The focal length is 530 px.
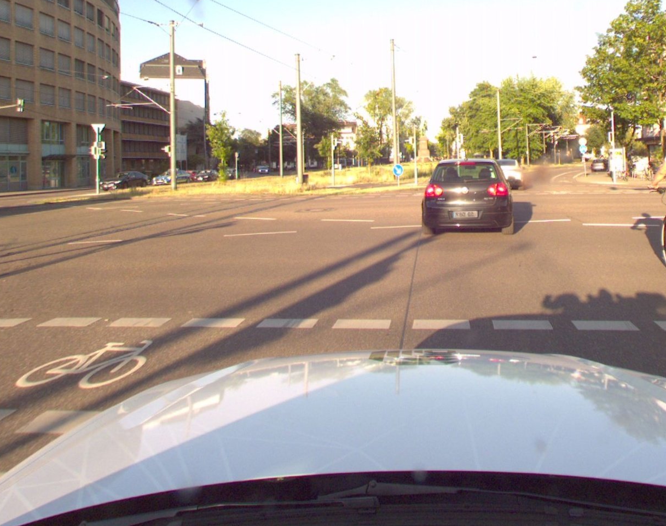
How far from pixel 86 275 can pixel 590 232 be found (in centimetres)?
832

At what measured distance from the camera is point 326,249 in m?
9.04

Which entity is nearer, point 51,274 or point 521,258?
point 521,258

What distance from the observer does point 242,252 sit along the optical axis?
9223 millimetres

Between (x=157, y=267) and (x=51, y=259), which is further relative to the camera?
(x=51, y=259)

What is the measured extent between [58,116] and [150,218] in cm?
4823

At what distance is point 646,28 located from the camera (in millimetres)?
33129

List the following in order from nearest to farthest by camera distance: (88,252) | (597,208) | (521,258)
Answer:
(521,258) → (88,252) → (597,208)

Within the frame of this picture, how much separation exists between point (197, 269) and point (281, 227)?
4495 millimetres

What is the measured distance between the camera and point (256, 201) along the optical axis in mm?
22350

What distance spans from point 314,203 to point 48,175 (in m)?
47.4

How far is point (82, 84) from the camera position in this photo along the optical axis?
60.6m

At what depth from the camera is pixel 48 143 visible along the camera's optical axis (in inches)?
2250

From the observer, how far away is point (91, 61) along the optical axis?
62426 millimetres

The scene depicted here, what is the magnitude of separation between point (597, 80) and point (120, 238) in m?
46.6

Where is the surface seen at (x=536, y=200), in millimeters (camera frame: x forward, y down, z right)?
(16352, -1903, 6583)

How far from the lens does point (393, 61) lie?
40611mm

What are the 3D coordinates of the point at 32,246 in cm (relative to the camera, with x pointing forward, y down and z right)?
(1147, -43, -575)

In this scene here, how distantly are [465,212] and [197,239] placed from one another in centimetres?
536

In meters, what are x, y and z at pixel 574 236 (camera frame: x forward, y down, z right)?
(9.14, -0.43, 4.36)

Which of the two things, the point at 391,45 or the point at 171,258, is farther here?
the point at 391,45

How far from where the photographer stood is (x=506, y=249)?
324 inches

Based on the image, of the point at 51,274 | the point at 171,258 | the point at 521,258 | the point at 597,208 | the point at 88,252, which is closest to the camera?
the point at 521,258
